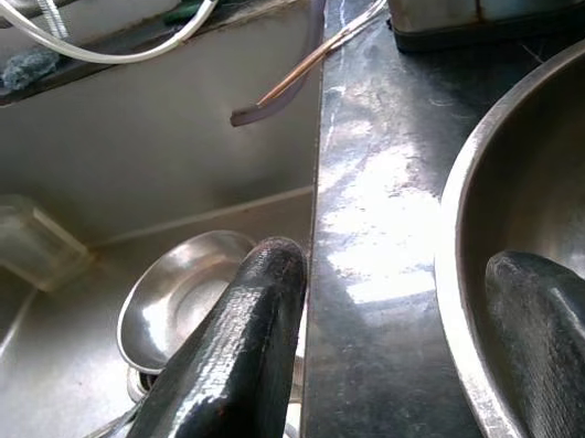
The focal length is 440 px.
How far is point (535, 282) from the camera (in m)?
0.080
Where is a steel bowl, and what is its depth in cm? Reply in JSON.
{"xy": [180, 288], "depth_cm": 53.3}
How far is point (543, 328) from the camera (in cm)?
7.4
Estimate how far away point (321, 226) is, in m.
0.184
